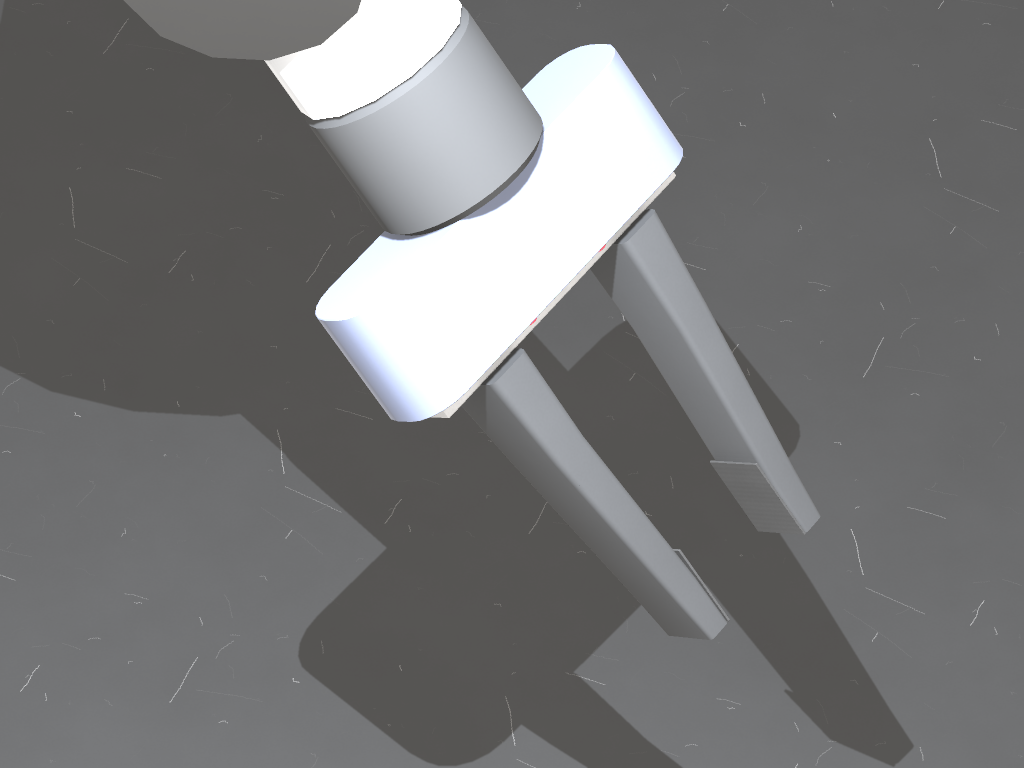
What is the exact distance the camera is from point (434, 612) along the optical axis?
5.723ft

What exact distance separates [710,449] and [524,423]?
9.2cm

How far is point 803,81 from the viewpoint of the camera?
1952mm

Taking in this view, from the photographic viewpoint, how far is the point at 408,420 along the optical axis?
144.3cm

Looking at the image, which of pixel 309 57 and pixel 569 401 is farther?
pixel 569 401

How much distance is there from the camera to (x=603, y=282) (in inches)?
59.07

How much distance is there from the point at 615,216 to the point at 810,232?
432 mm

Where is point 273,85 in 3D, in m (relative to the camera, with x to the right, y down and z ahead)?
(-0.096, -0.120, 1.937)

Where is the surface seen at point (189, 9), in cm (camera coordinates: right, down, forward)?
(-9.4, -10.9, 139.6)

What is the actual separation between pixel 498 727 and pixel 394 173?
0.338 metres

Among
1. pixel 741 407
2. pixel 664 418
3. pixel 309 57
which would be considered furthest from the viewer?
pixel 664 418

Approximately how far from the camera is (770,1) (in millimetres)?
1986

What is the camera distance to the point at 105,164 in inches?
74.84

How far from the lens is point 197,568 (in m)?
1.754

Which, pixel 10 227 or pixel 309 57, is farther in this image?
pixel 10 227

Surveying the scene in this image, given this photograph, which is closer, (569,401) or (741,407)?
(741,407)

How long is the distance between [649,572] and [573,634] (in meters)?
0.256

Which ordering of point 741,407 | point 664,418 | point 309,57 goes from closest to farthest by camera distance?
point 309,57
point 741,407
point 664,418

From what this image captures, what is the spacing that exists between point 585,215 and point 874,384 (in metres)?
0.394

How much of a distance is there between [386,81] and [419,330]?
0.075m

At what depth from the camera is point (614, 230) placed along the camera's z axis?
1.468 metres

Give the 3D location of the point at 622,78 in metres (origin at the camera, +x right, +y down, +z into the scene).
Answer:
(0.034, -0.093, 1.469)

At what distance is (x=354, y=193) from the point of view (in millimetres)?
1896
